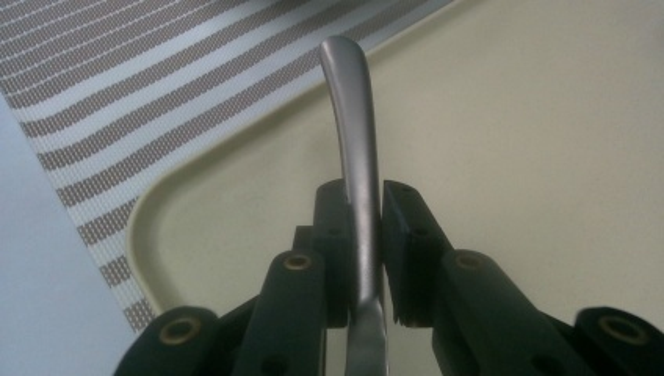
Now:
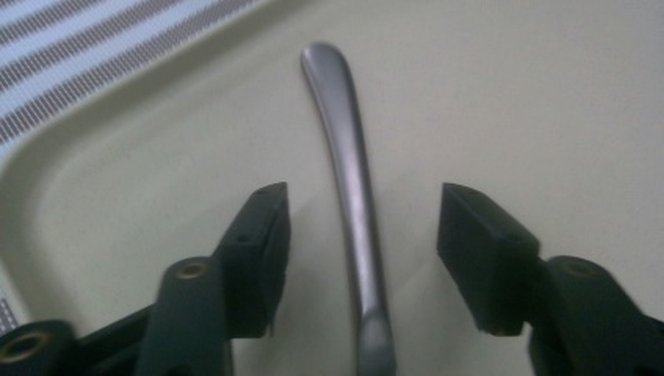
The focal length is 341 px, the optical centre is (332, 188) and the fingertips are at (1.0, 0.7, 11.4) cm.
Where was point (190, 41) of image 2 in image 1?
[265, 111]
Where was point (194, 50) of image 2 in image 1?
[269, 118]
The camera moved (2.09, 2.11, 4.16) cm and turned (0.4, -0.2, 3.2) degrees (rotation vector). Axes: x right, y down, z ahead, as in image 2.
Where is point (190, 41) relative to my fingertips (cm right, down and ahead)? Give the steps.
In image 1: (265, 111)
Lens distortion: small
Corrected for the turn = (265, 111) rotated by (-0.4, 0.2, -3.2) degrees = (262, 117)
Parallax in y = 117 - 41 = 76 px
Pixels from centre = 117 - 188 = -71 px
Depth = (focal length · move down - pixels from centre · move ahead) / parallax = (341 · 2.11 - (-71) · 4.16) / 76 = (719.51 - (-295.36)) / 76 = 1014.87 / 76 = 13.4 cm
Right of the camera = (x - centre x) · depth / focal length = (190 - 332) · 13.4 / 341 = -5.6 cm
Down from the camera = (y - centre y) · depth / focal length = (41 - 188) · 13.4 / 341 = -5.8 cm
Offset = (right, down, depth) - fingertips = (-5.6, -5.8, 13.4) - (1.0, 0.7, 11.4) = (-6.6, -6.5, 2.0) cm
If I closed now, would that point be between the fingertips? no
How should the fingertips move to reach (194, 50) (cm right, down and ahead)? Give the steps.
In image 1: (269, 118)
Lens distortion: small
Corrected for the turn = (269, 118) rotated by (-0.4, 0.2, -3.2) degrees = (267, 124)
Parallax in y = 124 - 50 = 74 px
Pixels from centre = 124 - 188 = -64 px
Depth = (focal length · move down - pixels from centre · move ahead) / parallax = (341 · 2.11 - (-64) · 4.16) / 74 = (719.51 - (-266.24)) / 74 = 985.75 / 74 = 13.3 cm
Right of the camera = (x - centre x) · depth / focal length = (194 - 332) · 13.3 / 341 = -5.4 cm
Down from the camera = (y - centre y) · depth / focal length = (50 - 188) · 13.3 / 341 = -5.4 cm
Offset = (right, down, depth) - fingertips = (-5.4, -5.4, 13.3) - (1.0, 0.7, 11.4) = (-6.4, -6.1, 1.9) cm
If I closed now, would that point be between the fingertips? no
